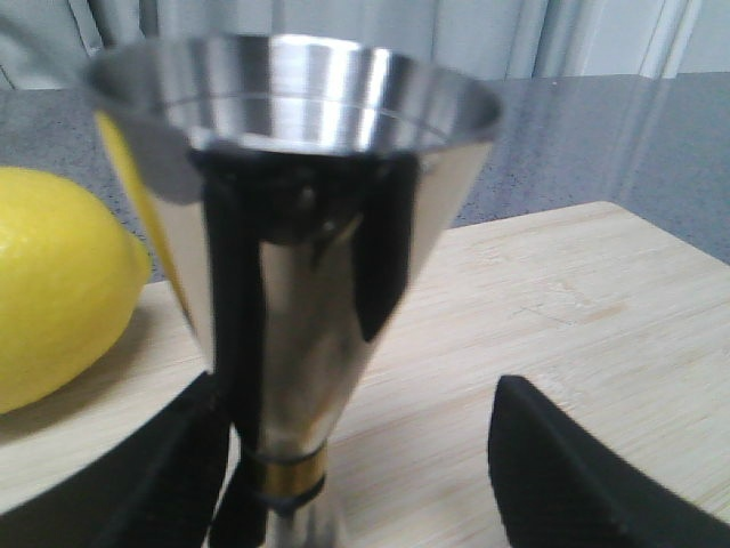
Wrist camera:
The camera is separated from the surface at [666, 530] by 65 millimeters.
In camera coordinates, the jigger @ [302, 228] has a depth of 52 millimeters.
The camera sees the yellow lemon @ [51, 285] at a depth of 141 millimeters.
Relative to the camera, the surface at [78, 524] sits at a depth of 63 millimeters.
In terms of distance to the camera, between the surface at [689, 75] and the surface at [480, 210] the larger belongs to the surface at [689, 75].
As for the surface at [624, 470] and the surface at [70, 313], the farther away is the surface at [70, 313].
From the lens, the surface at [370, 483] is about 158 millimeters away.
